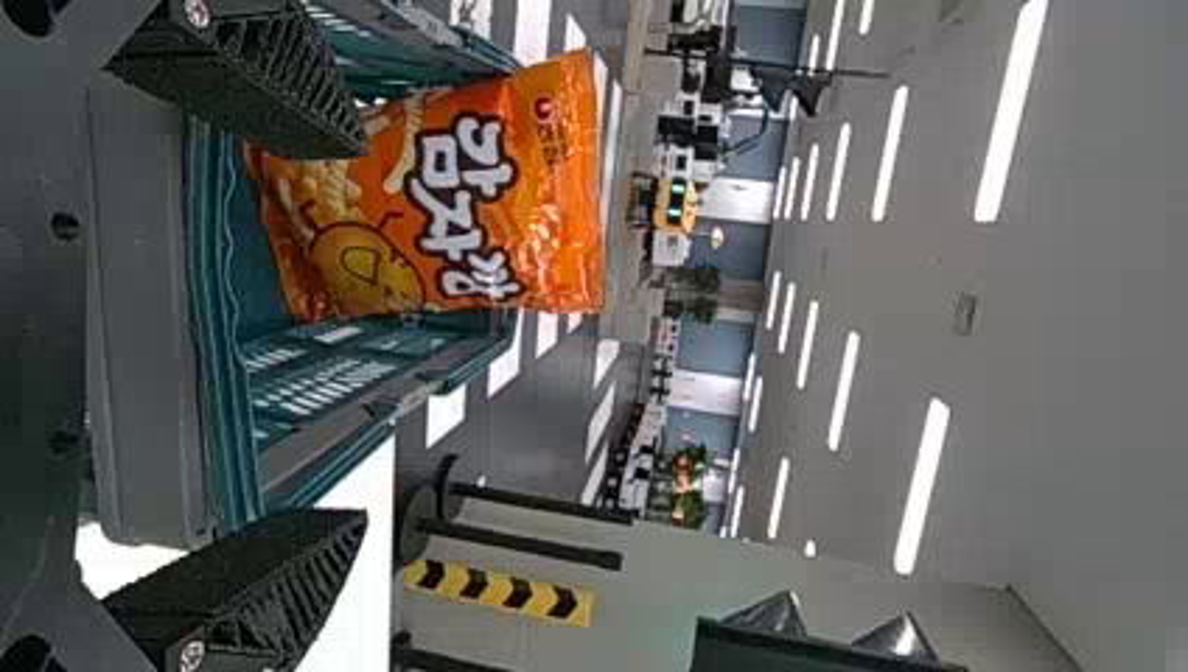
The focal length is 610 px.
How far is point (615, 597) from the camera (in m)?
2.50
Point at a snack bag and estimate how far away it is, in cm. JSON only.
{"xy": [438, 225], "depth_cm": 37.9}
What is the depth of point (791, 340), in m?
9.62
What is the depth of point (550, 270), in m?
0.40
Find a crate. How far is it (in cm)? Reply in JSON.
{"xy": [245, 401], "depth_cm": 19.3}
